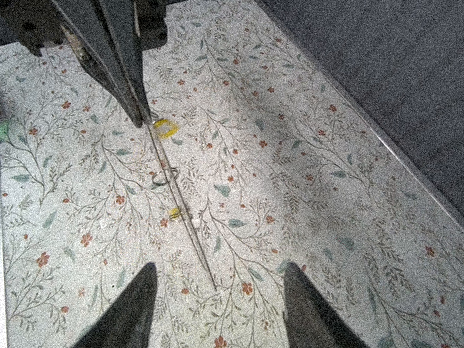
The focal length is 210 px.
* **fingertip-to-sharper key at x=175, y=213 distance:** 0.29 m
